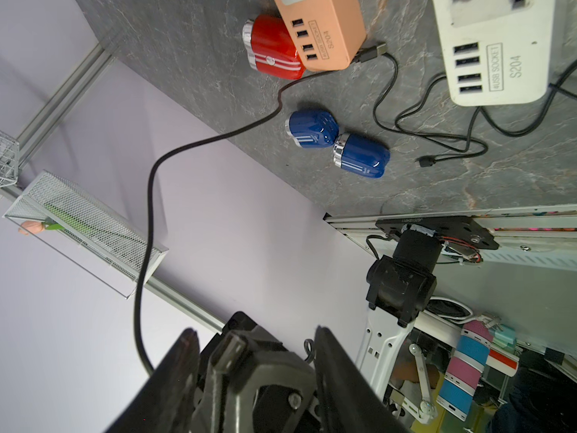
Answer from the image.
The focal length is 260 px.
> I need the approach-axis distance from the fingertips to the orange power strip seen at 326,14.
~16.9 cm
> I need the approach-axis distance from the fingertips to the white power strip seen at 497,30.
~10.7 cm
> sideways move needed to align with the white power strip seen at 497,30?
Right 13.6 cm
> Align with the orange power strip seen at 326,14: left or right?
Right
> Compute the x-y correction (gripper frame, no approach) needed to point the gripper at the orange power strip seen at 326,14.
Right 5.2 cm, up 11.7 cm
